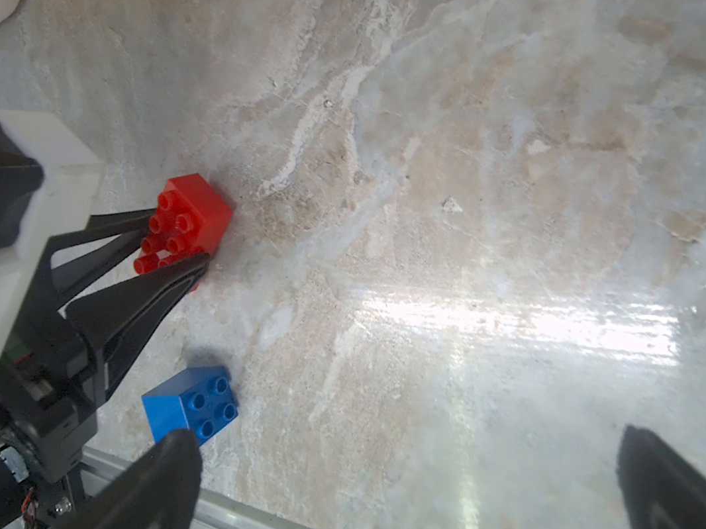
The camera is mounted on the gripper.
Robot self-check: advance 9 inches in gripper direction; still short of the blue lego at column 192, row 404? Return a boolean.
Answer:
False
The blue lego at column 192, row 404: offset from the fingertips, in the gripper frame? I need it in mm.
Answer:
Left by 121 millimetres, down by 123 millimetres, forward by 116 millimetres
